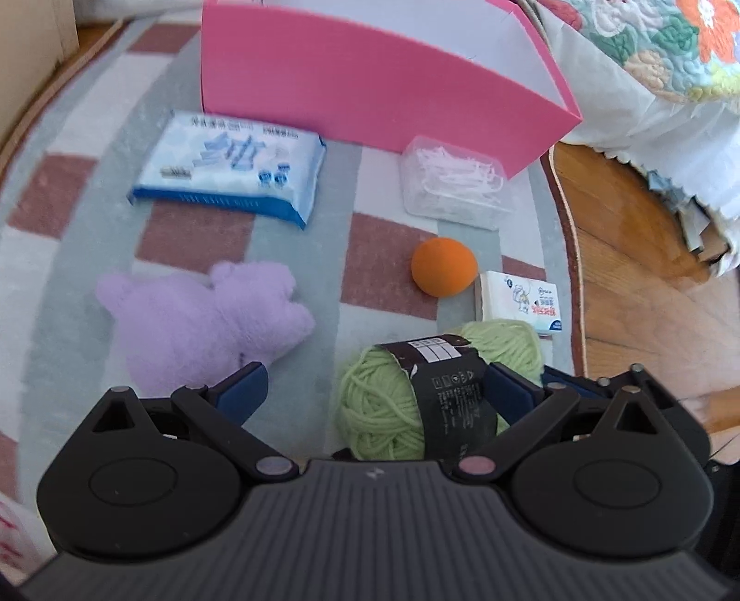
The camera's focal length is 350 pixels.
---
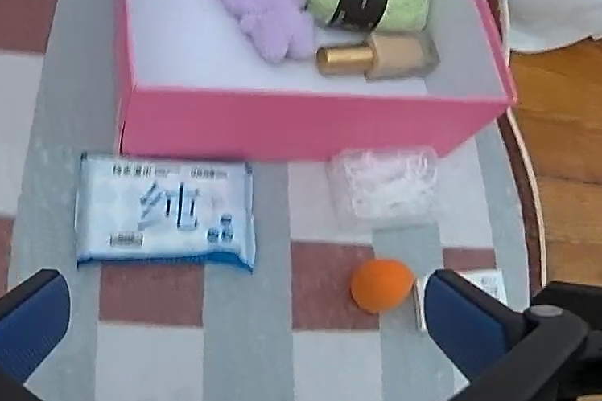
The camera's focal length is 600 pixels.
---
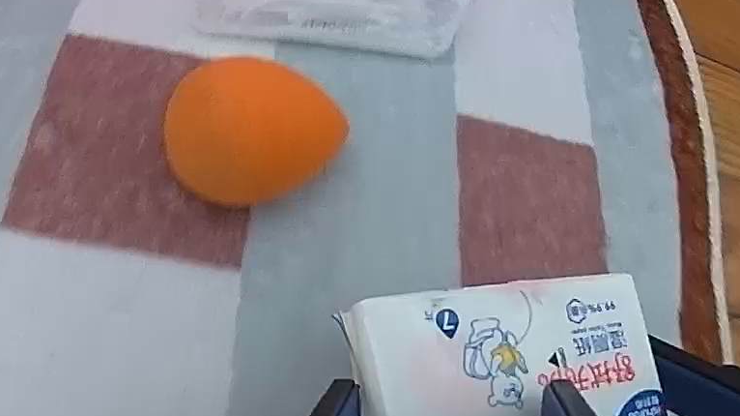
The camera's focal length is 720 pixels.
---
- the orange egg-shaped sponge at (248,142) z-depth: 0.174 meters
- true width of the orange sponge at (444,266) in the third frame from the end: 0.044 meters
